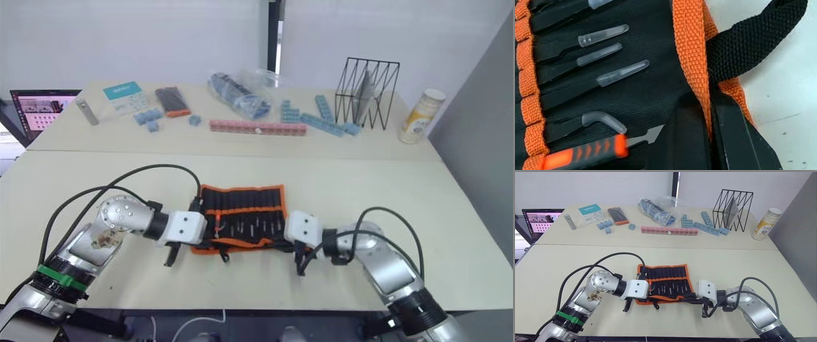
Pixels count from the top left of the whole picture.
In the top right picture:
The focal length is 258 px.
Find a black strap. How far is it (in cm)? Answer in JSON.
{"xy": [756, 33], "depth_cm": 8.9}
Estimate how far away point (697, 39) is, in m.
0.085
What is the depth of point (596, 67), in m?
0.124
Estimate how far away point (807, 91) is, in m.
0.102
